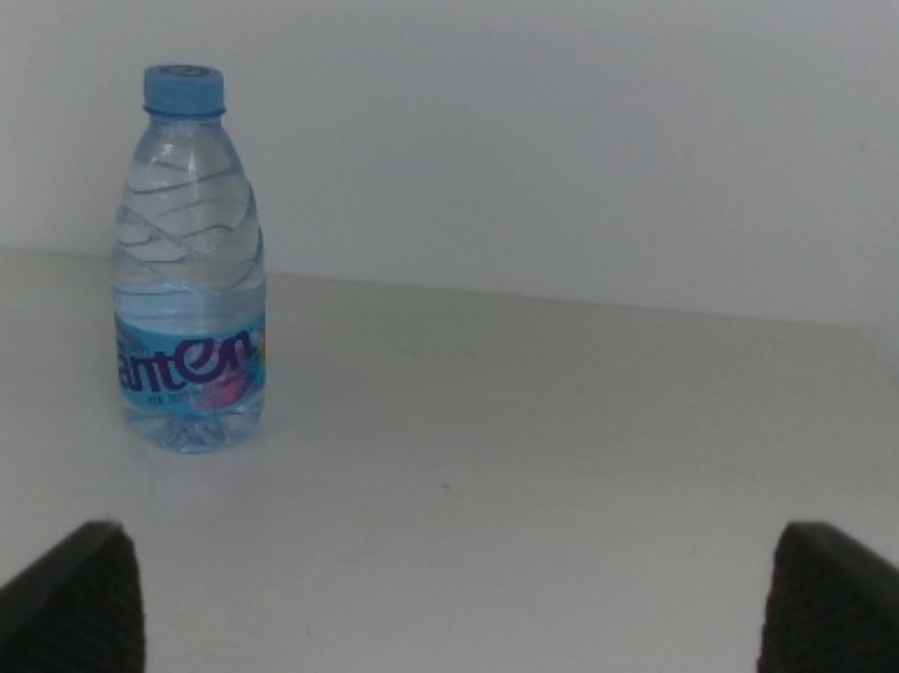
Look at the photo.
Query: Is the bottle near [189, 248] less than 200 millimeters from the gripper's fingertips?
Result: no
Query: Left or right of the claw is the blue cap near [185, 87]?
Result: Hmm, left.
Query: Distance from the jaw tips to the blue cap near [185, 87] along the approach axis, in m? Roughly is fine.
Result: 0.33 meters from the fingertips.
